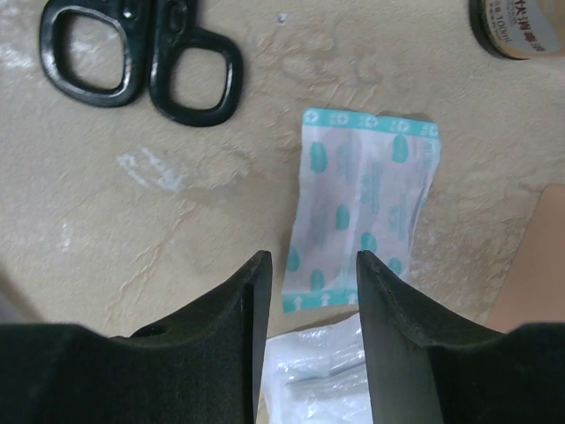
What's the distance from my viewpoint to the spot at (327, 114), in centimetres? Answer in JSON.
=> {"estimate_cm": 14.9}
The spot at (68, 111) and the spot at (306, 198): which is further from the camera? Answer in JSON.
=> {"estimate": "spot at (306, 198)"}
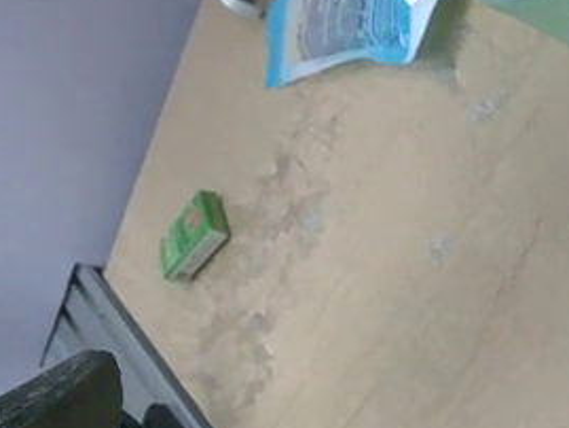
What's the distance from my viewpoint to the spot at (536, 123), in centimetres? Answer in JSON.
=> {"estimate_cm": 40.9}
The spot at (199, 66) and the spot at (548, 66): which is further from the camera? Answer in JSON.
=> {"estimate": "spot at (199, 66)"}
